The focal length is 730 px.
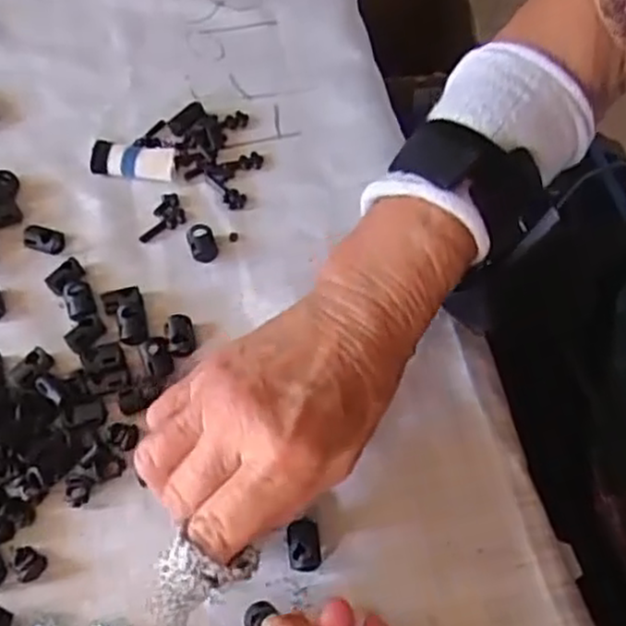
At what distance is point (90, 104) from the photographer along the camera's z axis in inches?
17.24

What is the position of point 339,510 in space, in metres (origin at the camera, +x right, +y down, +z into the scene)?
(0.012, 0.087, 0.321)

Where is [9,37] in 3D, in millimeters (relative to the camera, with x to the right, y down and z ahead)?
(-193, -175, 465)

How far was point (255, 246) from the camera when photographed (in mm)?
388

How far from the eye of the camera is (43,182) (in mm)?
415

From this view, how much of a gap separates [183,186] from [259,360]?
6.39 inches

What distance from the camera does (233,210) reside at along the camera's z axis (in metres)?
0.399

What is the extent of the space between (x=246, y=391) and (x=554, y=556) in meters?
0.155

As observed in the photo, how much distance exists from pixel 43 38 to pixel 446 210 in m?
0.310

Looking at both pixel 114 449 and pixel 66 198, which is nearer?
pixel 114 449

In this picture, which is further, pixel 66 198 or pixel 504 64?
pixel 66 198

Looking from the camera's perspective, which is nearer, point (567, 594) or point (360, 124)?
point (567, 594)

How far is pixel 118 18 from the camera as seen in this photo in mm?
468

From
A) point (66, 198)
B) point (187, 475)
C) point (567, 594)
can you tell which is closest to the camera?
point (187, 475)

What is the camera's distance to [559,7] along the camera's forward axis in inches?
12.20

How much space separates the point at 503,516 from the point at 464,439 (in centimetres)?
3.7

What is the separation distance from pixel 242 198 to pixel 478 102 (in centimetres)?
14.6

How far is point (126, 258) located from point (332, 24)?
0.205m

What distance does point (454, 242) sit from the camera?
0.298 m

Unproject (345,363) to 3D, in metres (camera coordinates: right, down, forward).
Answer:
(0.013, 0.019, 0.279)

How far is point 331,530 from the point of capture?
0.318 m

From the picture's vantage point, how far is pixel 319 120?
0.428m

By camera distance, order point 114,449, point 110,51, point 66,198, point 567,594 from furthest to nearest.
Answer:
1. point 110,51
2. point 66,198
3. point 114,449
4. point 567,594
